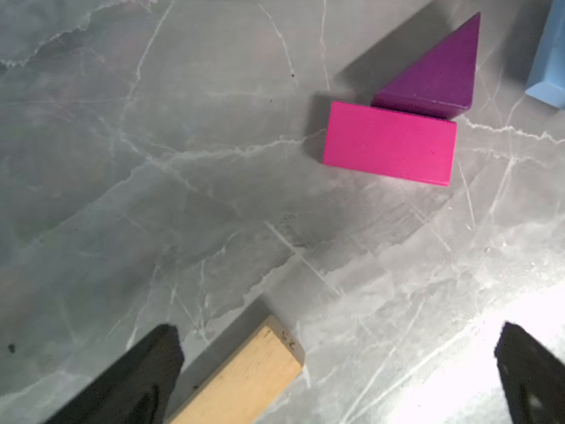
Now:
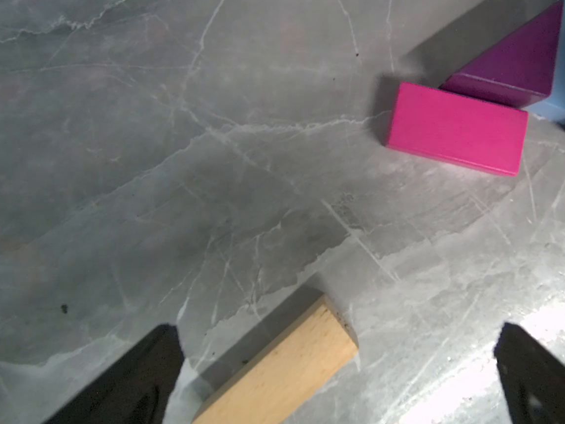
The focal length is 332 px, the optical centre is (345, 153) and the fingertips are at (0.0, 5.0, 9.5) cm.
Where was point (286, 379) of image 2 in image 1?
[233, 403]
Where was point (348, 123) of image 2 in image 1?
[286, 143]
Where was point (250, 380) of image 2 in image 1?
[197, 406]
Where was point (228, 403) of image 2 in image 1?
out of view
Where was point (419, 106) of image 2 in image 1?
[352, 124]
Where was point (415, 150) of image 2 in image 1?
[350, 166]
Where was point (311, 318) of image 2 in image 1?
[254, 340]
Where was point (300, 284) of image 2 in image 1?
[247, 305]
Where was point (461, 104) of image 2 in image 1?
[392, 119]
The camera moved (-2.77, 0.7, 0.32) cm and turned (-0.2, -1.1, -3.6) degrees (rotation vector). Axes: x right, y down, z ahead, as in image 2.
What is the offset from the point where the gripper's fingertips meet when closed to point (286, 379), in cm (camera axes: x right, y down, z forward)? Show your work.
In image 1: (233, 403)
Lens distortion: small
Without the rotation = (233, 403) rotated by (0.2, 1.1, 3.6) degrees = (225, 392)
Shift in x = 225 - 286 = -61 px
Pixels from centre = 225 - 345 = -120 px
Depth = (focal length * move right - pixels from centre * move ahead) / shift = (332 * (-2.77) - (-120) * 0.32) / (-61) = (-919.64 - (-38.4)) / (-61) = -881.24 / (-61) = 14.4 cm
Right of the camera ~ -2.6 cm
Down from the camera ~ 9.2 cm
Offset = (right, down, depth) - fingertips = (-2.6, 9.2, 14.4) - (0.0, 5.0, 9.5) = (-2.6, 4.2, 4.9) cm
Is that point where the fingertips would close? no
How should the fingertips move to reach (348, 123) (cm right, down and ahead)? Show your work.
In image 1: (286, 143)
Lens distortion: small
Without the rotation = (286, 143) rotated by (0.2, 1.1, 3.6) degrees = (293, 138)
Shift in x = 293 - 348 = -55 px
Pixels from centre = 293 - 345 = -52 px
Depth = (focal length * move right - pixels from centre * move ahead) / shift = (332 * (-2.77) - (-52) * 0.32) / (-55) = (-919.64 - (-16.64)) / (-55) = -903 / (-55) = 16.4 cm
Right of the camera = (x - centre x) * depth / focal length = (348 - 345) * 16.4 / 332 = 0.1 cm
Down from the camera = (y - centre y) * depth / focal length = (123 - 153) * 16.4 / 332 = -1.5 cm
Offset = (right, down, depth) - fingertips = (0.1, -1.5, 16.4) - (0.0, 5.0, 9.5) = (0.1, -6.5, 6.9) cm
Is that point where the fingertips would close? no
